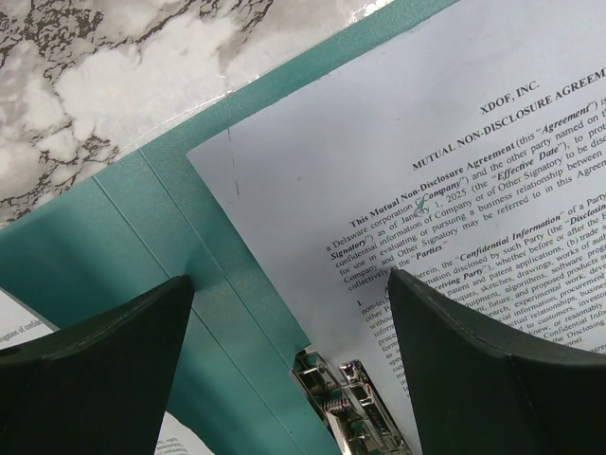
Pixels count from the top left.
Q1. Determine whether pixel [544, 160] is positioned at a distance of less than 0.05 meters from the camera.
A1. no

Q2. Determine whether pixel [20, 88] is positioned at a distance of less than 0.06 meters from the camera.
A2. no

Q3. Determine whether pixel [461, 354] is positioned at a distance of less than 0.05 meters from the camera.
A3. no

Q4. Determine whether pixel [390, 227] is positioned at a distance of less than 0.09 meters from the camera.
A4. no

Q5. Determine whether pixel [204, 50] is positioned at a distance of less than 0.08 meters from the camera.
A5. no

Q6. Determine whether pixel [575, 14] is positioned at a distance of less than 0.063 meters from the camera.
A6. no

